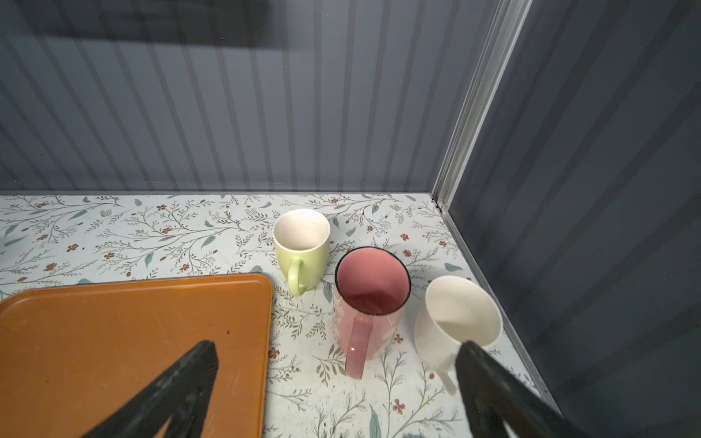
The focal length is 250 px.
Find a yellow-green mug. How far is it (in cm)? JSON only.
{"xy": [303, 229], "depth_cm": 39.3}
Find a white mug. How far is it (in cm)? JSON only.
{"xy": [458, 317], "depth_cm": 33.0}
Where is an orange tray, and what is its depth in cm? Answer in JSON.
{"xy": [91, 339], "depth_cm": 32.1}
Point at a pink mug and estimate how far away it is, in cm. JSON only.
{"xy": [373, 283], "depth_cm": 34.9}
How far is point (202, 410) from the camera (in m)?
0.085
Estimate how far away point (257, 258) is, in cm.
43.9
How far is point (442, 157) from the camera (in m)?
0.566
